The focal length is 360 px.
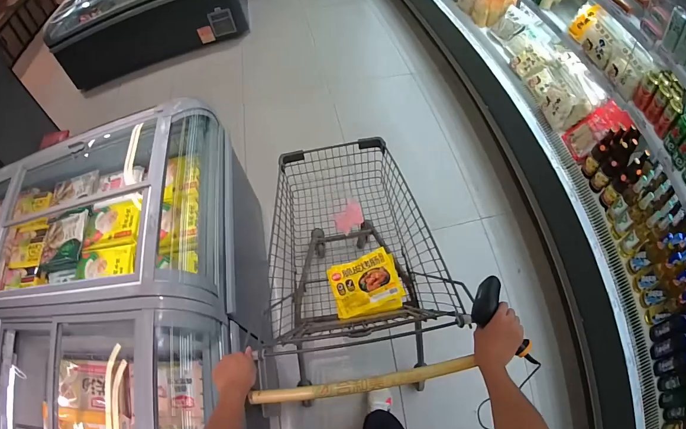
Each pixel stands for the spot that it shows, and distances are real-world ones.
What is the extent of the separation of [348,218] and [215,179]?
503 mm

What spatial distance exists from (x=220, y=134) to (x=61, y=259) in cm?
87.4

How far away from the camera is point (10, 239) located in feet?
4.001

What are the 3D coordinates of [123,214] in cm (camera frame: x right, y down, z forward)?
(-85.8, 0.1, 124.1)

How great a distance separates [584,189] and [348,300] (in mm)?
1189

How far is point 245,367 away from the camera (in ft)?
2.024

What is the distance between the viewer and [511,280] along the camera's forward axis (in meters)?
1.719

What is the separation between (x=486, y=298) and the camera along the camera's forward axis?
649mm

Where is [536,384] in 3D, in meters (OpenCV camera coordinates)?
(1.002, 0.835, 1.484)

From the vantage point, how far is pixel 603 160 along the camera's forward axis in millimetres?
1264

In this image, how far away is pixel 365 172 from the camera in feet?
4.352

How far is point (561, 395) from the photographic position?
4.617 feet

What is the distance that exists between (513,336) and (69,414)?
135.9 cm

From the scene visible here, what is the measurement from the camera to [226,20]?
2.665m

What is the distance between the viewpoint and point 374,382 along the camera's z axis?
0.602 metres

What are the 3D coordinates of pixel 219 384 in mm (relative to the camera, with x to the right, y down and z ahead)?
(-219, 316, 590)
